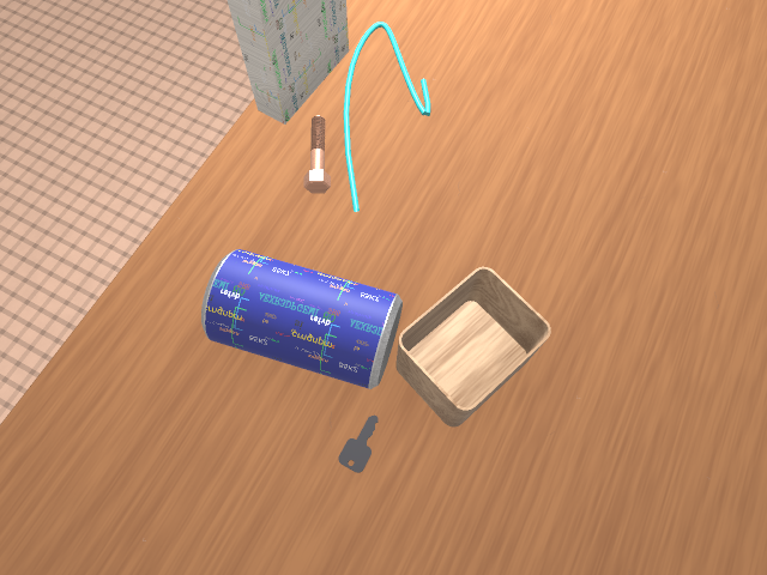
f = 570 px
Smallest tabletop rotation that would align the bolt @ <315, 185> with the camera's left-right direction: 88°
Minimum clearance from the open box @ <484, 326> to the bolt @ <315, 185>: 5.5 inches
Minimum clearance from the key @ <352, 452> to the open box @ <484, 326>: 1.3 inches
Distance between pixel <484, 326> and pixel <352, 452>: 5.2 inches
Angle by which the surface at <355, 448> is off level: 0°
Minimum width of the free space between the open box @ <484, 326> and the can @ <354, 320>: 0.2 inches
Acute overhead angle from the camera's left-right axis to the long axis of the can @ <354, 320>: 17°
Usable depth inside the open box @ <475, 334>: 2.2 inches
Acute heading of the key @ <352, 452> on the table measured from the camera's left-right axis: 62°
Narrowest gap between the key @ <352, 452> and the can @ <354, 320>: 0.8 inches
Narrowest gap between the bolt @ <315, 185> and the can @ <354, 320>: 3.2 inches
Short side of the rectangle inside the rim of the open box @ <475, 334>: 2.4 inches
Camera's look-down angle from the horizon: 67°
